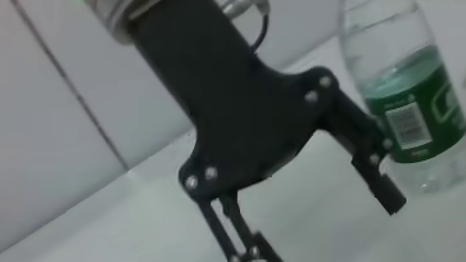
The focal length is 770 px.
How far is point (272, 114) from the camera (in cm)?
37.8
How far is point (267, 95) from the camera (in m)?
0.378
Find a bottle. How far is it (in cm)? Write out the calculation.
Position in the image: (393, 59)
Edge pixels: (355, 80), (435, 46)
Size in pixels = sqrt((435 - 355)**2 + (80 - 46)**2) = 87 px
True size ~ 5.6 cm
Distance from the camera = focal length * true size / size in pixels = 770 * 5.6 / 87 = 49.6 cm
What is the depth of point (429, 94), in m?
0.506
